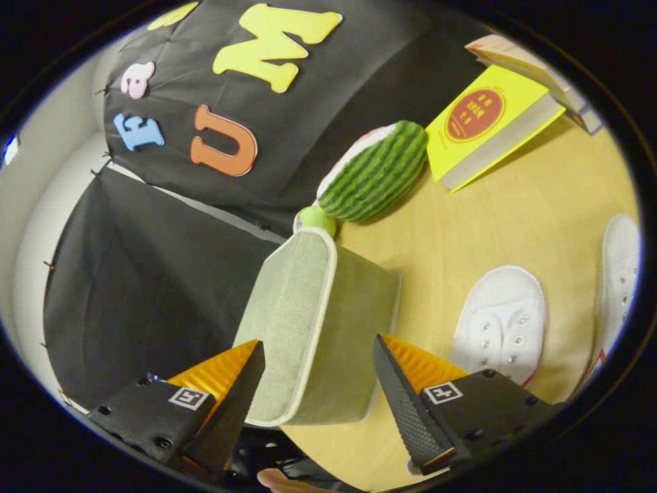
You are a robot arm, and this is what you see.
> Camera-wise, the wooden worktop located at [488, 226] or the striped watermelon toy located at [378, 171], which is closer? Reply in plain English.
Of the wooden worktop located at [488, 226] and the striped watermelon toy located at [378, 171], nearest the camera position is the wooden worktop.
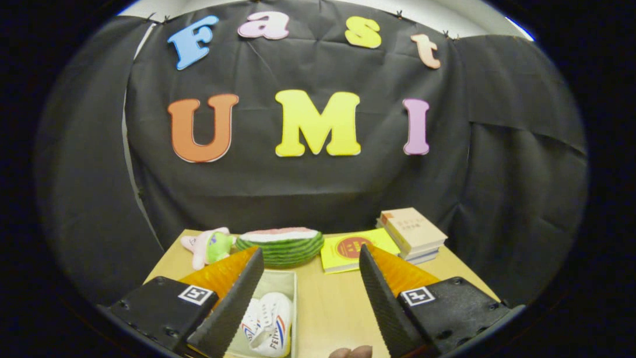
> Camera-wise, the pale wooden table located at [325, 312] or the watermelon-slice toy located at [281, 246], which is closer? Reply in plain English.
Of the pale wooden table located at [325, 312] and the watermelon-slice toy located at [281, 246], nearest the camera position is the pale wooden table.
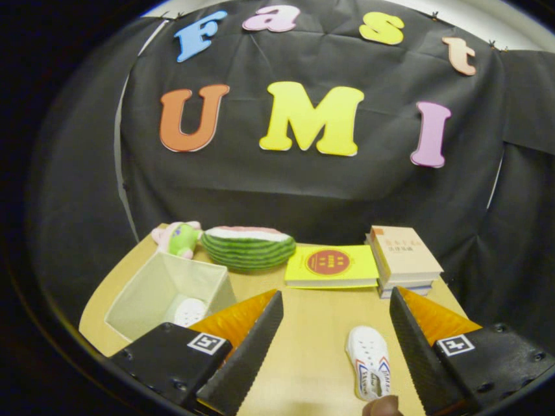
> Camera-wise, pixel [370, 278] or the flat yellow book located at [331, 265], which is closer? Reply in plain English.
Of pixel [370, 278] and the flat yellow book located at [331, 265], nearest the camera position is pixel [370, 278].
